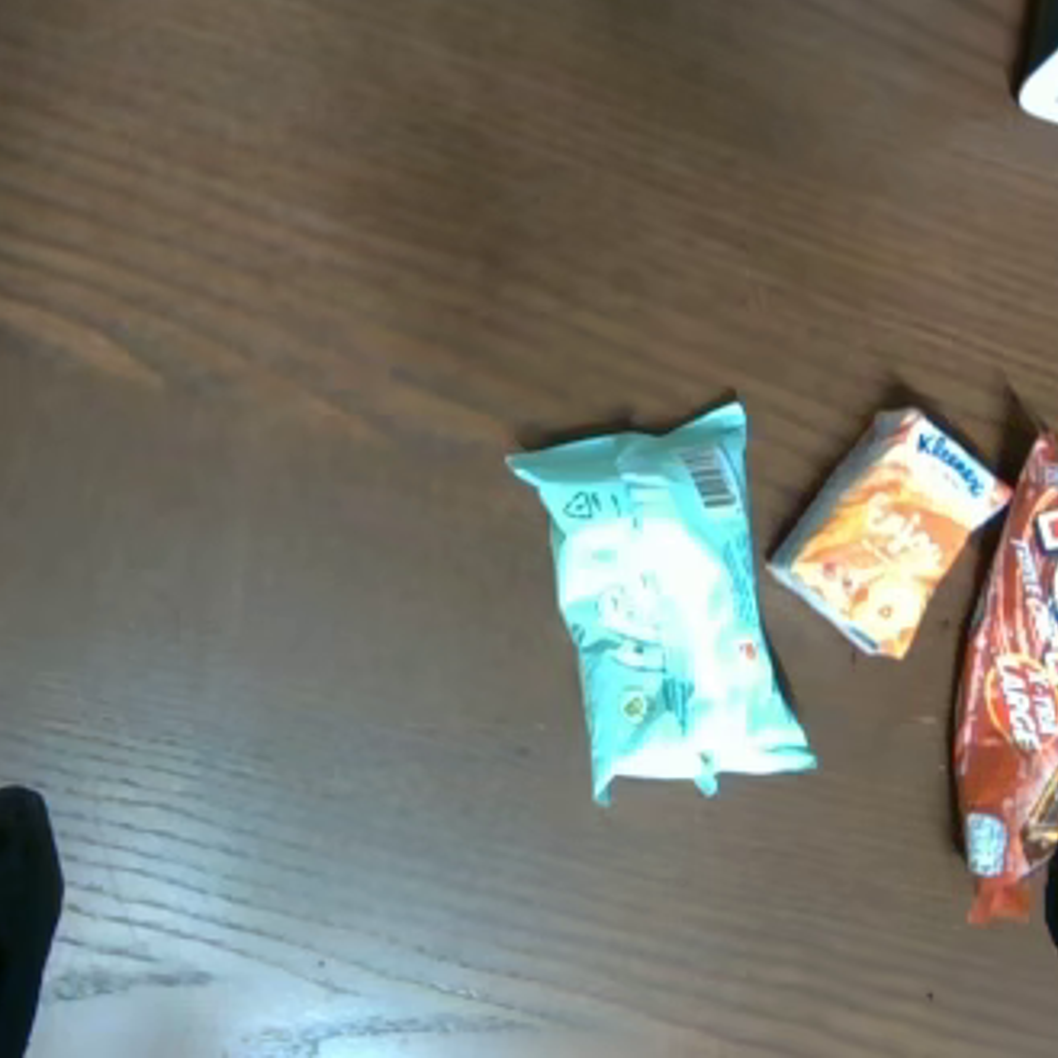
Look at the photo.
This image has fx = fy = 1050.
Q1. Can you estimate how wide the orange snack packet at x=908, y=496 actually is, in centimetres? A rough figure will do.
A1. Approx. 5 centimetres

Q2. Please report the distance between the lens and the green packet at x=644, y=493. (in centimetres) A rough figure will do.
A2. Approx. 34 centimetres

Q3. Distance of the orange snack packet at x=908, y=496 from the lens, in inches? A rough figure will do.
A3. Approx. 14 inches

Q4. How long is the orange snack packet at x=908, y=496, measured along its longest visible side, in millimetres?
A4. Approx. 72 millimetres

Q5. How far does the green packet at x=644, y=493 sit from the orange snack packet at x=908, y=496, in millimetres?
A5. Approx. 90 millimetres

